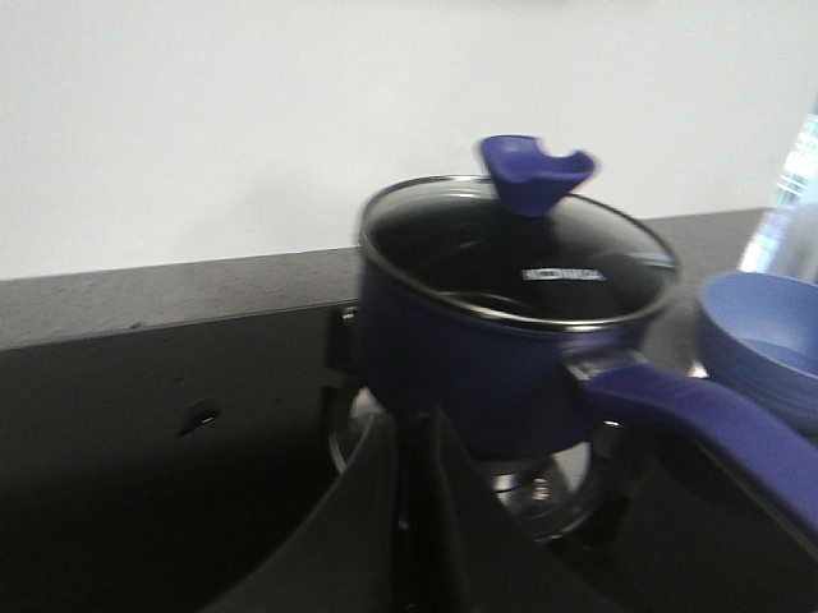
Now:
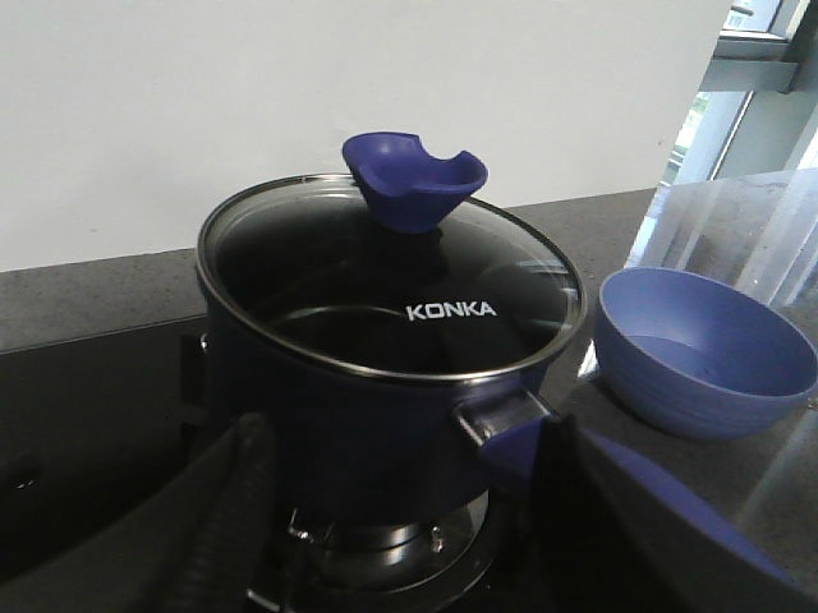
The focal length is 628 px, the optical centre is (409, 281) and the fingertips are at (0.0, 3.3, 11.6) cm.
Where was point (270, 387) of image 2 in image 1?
[412, 332]
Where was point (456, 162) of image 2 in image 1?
[571, 160]
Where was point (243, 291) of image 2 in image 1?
[396, 257]
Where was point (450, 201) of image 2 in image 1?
[565, 186]
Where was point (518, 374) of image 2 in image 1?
[618, 328]
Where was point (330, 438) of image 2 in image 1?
[458, 374]
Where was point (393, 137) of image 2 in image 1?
[518, 140]
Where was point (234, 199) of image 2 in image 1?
[386, 191]
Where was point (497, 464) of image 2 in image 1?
[600, 396]
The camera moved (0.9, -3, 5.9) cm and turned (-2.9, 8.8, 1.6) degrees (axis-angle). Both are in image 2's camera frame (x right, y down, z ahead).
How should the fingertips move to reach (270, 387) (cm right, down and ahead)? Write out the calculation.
Same point in image 1: (412, 332)
Lens distortion: small
With the camera's turn undone = (412, 332) rotated by (2.9, -8.8, -1.6) degrees = (316, 302)
Disparity in y = 302 - 387 = -85 px
Pixels from centre = 302 - 281 = 21 px
Depth = (focal length * move down - pixels from centre * move ahead) / disparity = (628 * (-3) - 21 * 5.9) / (-85) = (-1884 - 123.9) / (-85) = -2007.9 / (-85) = 23.6 cm
Right of the camera = (x - centre x) * depth / focal length = (270 - 409) * 23.6 / 628 = -5.2 cm
Down from the camera = (y - centre y) * depth / focal length = (387 - 281) * 23.6 / 628 = 4.0 cm
From the fingertips = (right, down, depth) - fingertips = (-5.2, 4.0, 23.6) - (0.0, 3.3, 11.6) = (-5.2, 0.7, 12.0) cm
Between the fingers? no
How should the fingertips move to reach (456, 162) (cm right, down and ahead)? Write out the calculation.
Same point in image 1: (571, 160)
Lens distortion: small
With the camera's turn undone = (571, 160) rotated by (2.9, -8.8, -1.6) degrees = (469, 127)
Disparity in y = 127 - 162 = -35 px
Pixels from centre = 127 - 281 = -154 px
Depth = (focal length * move down - pixels from centre * move ahead) / disparity = (628 * (-3) - (-154) * 5.9) / (-35) = (-1884 - (-908.6)) / (-35) = -975.4 / (-35) = 27.9 cm
Right of the camera = (x - centre x) * depth / focal length = (456 - 409) * 27.9 / 628 = 2.1 cm
Down from the camera = (y - centre y) * depth / focal length = (162 - 281) * 27.9 / 628 = -5.3 cm
From the fingertips = (right, down, depth) - fingertips = (2.1, -5.3, 27.9) - (0.0, 3.3, 11.6) = (2.1, -8.6, 16.3) cm
Between the fingers? no
